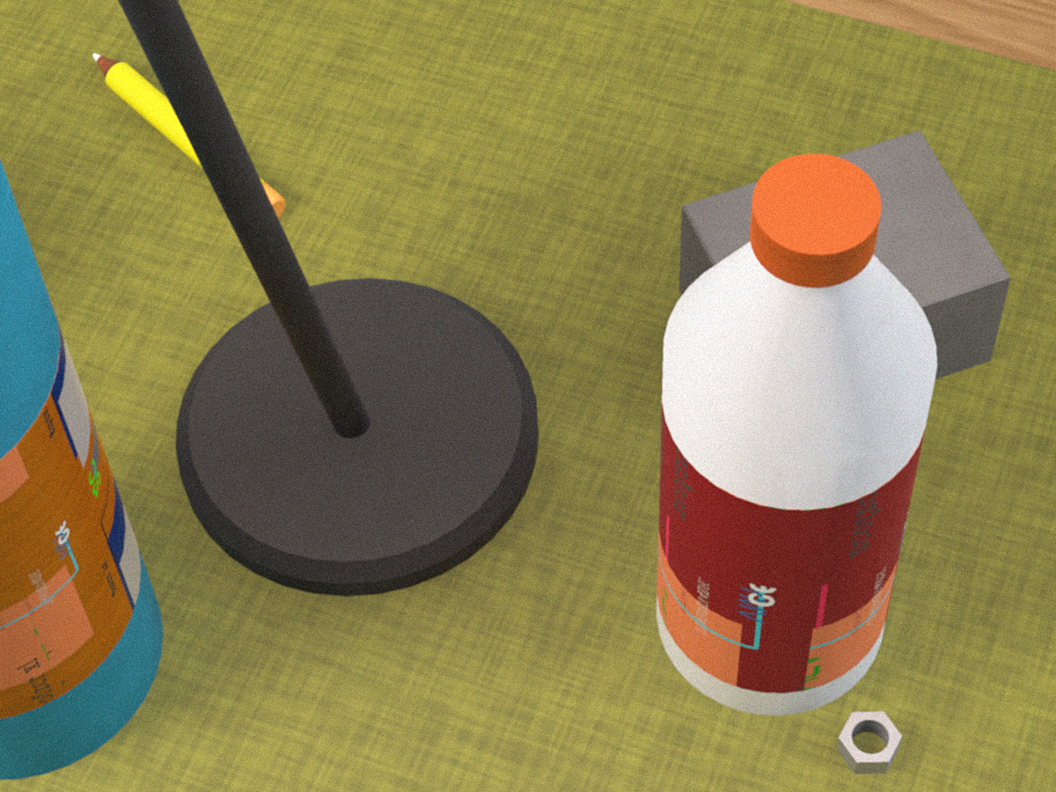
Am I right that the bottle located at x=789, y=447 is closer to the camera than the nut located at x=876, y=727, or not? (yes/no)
Yes.
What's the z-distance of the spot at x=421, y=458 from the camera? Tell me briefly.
Looks like 28.1 inches.
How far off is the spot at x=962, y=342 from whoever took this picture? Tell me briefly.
Estimated at 28.7 inches.
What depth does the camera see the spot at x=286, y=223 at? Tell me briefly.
31.1 inches or so.
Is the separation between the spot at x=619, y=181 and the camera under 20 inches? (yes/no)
No.
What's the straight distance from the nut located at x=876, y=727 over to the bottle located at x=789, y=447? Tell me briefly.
Just about 5.7 inches.
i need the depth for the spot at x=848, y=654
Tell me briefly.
Estimated at 25.9 inches.
